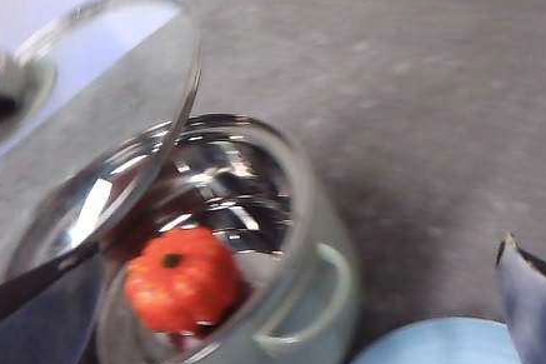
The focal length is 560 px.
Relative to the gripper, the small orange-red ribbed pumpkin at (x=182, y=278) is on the left.
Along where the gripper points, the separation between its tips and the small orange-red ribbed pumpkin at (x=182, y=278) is 22.1 cm.
